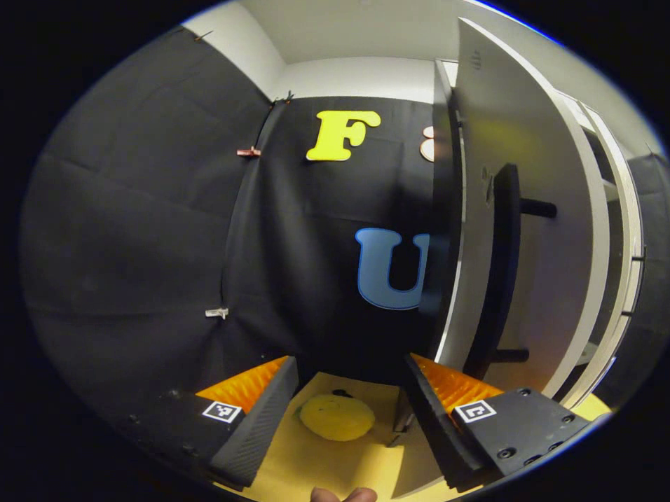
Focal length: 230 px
### the spot at pixel (x=284, y=212) or the round yellow coaster at (x=337, y=417) nearer to camera
the round yellow coaster at (x=337, y=417)

### Give me the range from the camera to the spot at pixel (x=271, y=262).
approximately 0.871 metres

### Of the spot at pixel (x=185, y=239) and the spot at pixel (x=356, y=302), which one is farther from the camera?
the spot at pixel (x=356, y=302)

### Can you tell how far the spot at pixel (x=317, y=393) is from the camera?
approximately 0.642 metres

### Along the viewing direction, how far away is the spot at pixel (x=368, y=101)?
approximately 0.881 metres

### Find the distance between the spot at pixel (x=350, y=105) and the camera.
approximately 0.892 metres

